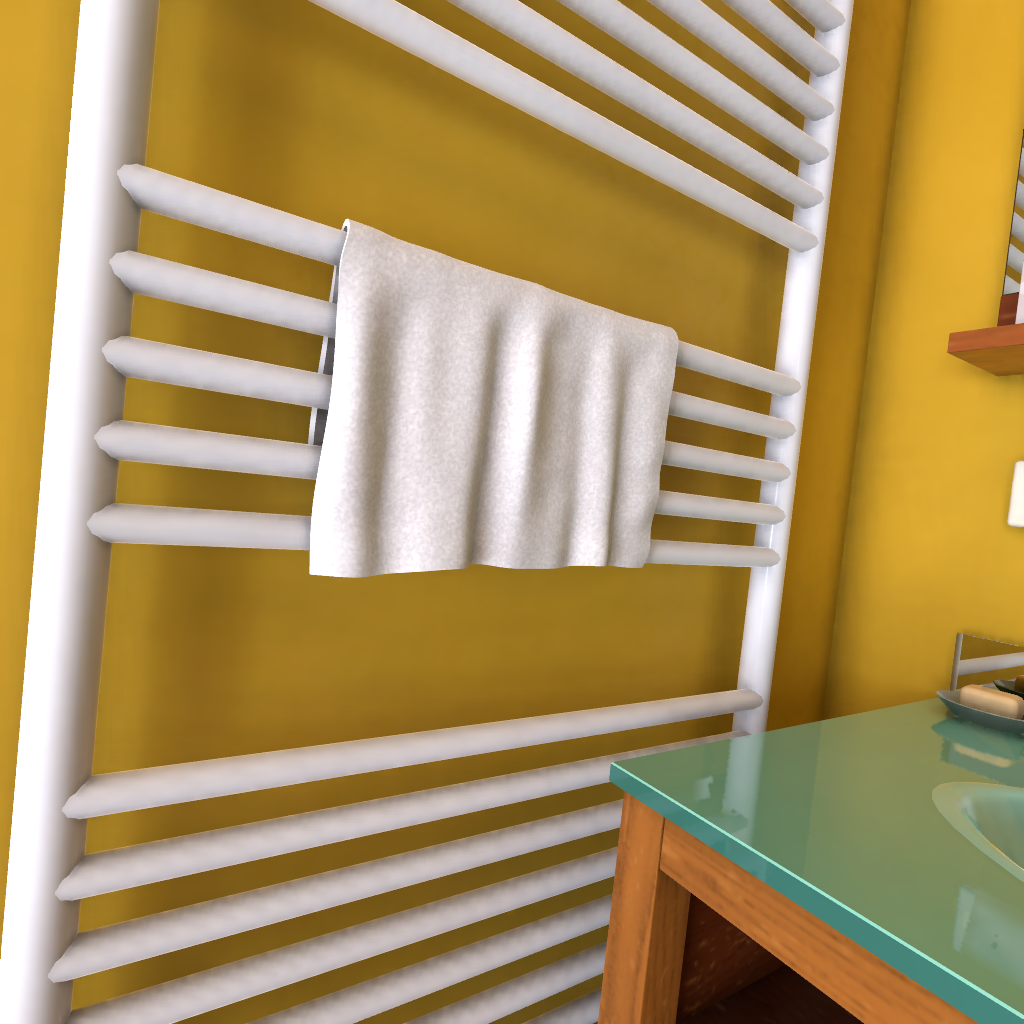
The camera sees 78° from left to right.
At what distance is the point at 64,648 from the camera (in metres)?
0.343

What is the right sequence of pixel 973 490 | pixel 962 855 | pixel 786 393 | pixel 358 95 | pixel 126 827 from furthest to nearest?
1. pixel 973 490
2. pixel 786 393
3. pixel 358 95
4. pixel 126 827
5. pixel 962 855

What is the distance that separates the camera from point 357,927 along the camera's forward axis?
46.6 cm

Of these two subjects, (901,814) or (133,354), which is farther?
(901,814)

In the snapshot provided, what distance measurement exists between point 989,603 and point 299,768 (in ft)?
2.572

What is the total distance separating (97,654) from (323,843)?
0.199 m

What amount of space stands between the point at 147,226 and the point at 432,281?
18.6cm

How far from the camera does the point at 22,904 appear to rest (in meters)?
0.344

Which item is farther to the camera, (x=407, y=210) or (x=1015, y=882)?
(x=407, y=210)

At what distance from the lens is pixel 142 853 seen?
37.8 cm

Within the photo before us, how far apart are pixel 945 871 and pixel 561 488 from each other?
344mm

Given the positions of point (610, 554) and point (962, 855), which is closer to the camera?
point (962, 855)

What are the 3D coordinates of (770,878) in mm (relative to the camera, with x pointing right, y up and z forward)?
(147, -208, 354)

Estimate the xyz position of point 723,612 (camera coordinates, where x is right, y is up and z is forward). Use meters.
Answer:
(0.257, -0.122, 0.759)

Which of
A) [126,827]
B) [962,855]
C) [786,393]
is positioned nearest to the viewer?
[962,855]

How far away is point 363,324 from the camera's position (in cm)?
40.6

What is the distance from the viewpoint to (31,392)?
382 millimetres

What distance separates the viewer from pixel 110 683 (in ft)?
1.368

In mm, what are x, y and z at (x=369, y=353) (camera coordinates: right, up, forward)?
(-93, 104, 409)

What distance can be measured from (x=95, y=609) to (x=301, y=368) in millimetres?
213

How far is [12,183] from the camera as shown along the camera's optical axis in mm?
369

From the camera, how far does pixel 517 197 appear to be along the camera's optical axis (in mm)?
555

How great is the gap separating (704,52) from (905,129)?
0.396m
